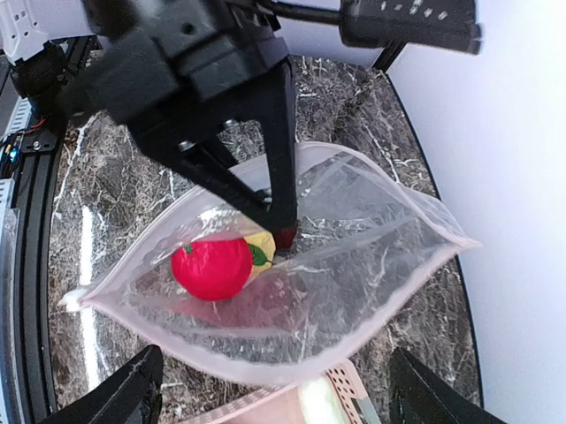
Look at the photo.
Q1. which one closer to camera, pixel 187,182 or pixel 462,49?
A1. Pixel 462,49

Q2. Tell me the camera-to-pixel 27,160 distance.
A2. Roughly 37.5 cm

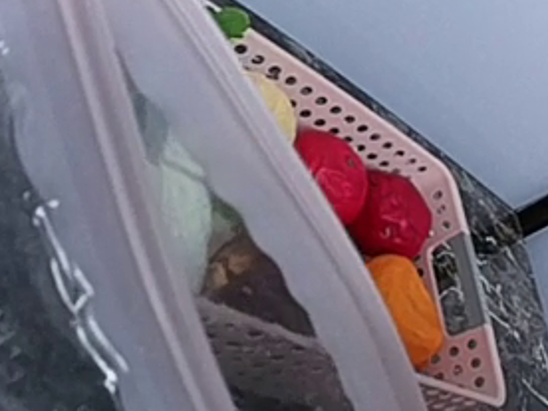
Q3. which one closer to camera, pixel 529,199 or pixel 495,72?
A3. Pixel 495,72

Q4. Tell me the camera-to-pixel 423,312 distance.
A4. Roughly 46.4 cm

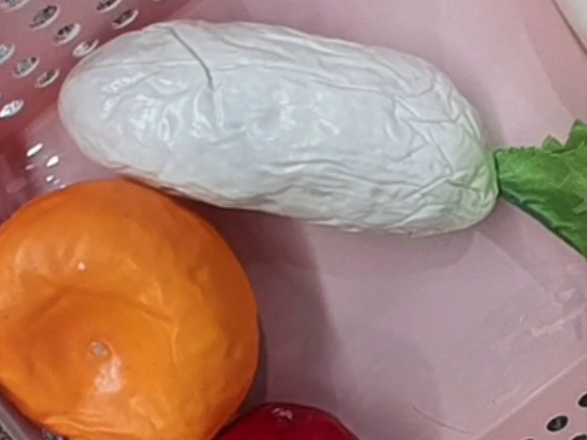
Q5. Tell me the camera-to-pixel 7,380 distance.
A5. Roughly 12.5 cm

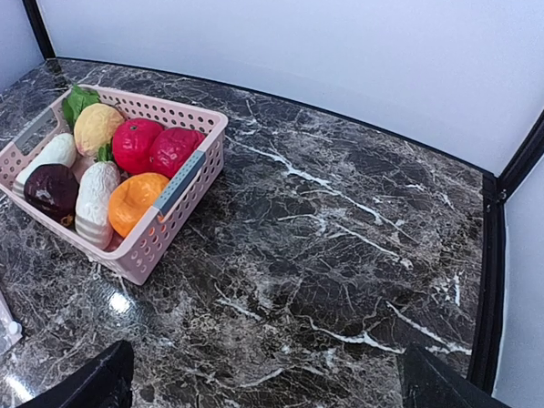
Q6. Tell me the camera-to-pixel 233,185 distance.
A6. Roughly 39.5 cm

